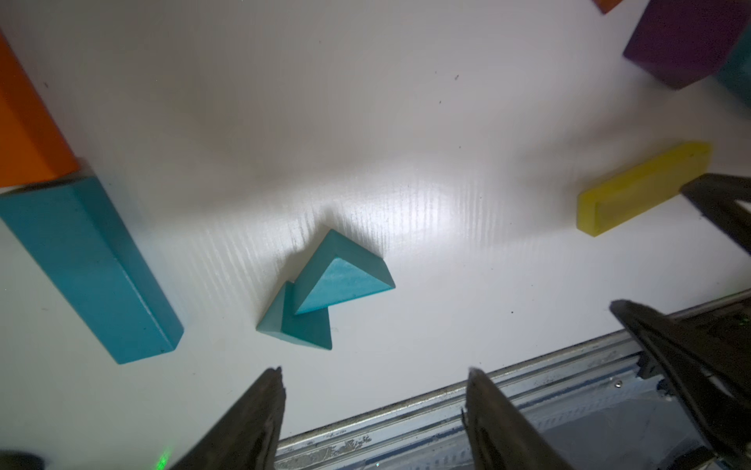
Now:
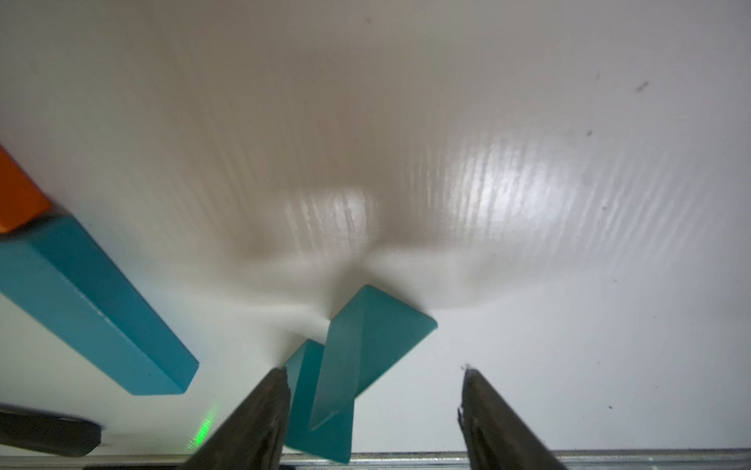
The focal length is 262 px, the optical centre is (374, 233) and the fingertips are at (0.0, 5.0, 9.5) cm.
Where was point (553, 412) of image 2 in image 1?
[479, 324]
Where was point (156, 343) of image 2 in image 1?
[152, 297]
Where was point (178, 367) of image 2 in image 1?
[169, 325]
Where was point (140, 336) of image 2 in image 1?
[141, 287]
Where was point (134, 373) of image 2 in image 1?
[129, 328]
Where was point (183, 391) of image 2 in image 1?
[173, 348]
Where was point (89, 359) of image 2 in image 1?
[85, 319]
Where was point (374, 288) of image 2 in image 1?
[338, 233]
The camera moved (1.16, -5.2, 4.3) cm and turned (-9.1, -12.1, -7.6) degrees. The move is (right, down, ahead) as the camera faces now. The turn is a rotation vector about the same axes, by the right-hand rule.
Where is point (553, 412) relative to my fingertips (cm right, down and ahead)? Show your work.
Same point in image 1: (479, 324)
Lens distortion: small
With the camera's turn undone = (479, 324) rotated by (9.1, 12.1, 7.6) degrees = (531, 304)
Disparity in y = 304 - 412 = -108 px
Pixels from centre = 304 - 233 = 71 px
Depth = (focal length * move down - pixels from centre * move ahead) / disparity = (262 * (-5.2) - 71 * 4.3) / (-108) = (-1362.4 - 305.3) / (-108) = -1667.7 / (-108) = 15.4 cm
Right of the camera ~ 10.5 cm
Down from the camera ~ 9.8 cm
Offset = (right, down, depth) - fingertips = (10.5, 9.8, 15.4) - (0.0, 5.0, 9.5) = (10.5, 4.8, 5.9) cm
Between the fingers? no
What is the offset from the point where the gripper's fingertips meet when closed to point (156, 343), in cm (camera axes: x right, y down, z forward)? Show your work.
Same point in image 1: (152, 297)
Lens distortion: small
With the camera's turn undone = (152, 297) rotated by (9.1, 12.1, 7.6) degrees = (233, 227)
Disparity in y = 227 - 343 = -116 px
Pixels from centre = 227 - 233 = -6 px
Depth = (focal length * move down - pixels from centre * move ahead) / disparity = (262 * (-5.2) - (-6) * 4.3) / (-116) = (-1362.4 - (-25.8)) / (-116) = -1336.6 / (-116) = 11.5 cm
Right of the camera ~ -9.6 cm
Down from the camera ~ 4.5 cm
Offset = (right, down, depth) - fingertips = (-9.6, 4.5, 11.5) - (0.0, 5.0, 9.5) = (-9.6, -0.5, 2.0) cm
Between the fingers? no
